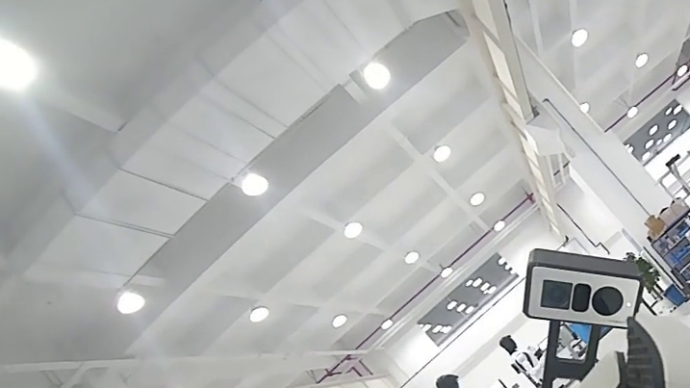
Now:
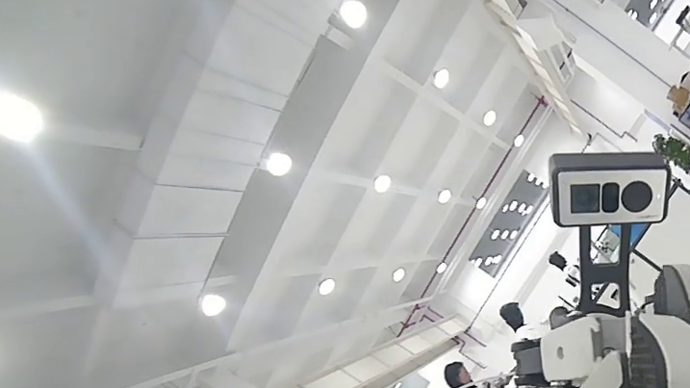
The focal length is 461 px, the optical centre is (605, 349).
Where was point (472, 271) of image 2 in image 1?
[418, 335]
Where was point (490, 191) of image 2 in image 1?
[458, 263]
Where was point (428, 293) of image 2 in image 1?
[364, 346]
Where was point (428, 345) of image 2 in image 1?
out of view
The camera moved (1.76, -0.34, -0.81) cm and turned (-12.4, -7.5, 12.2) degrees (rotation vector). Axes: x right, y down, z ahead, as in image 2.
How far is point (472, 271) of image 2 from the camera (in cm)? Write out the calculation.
In image 1: (418, 335)
Lens distortion: small
Corrected for the turn = (418, 335) rotated by (12.4, 7.5, -12.2) degrees = (473, 270)
Disparity in x = 473 - 472 = 1 px, too small to triangulate
Estimated depth ≈ 641.0 cm
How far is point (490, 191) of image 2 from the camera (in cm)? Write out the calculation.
In image 1: (458, 263)
Lens distortion: small
Corrected for the turn = (458, 263) rotated by (12.4, 7.5, -12.2) degrees = (490, 188)
Disparity in y = 188 - 191 = -3 px, too small to triangulate
Estimated depth ≈ 630.2 cm
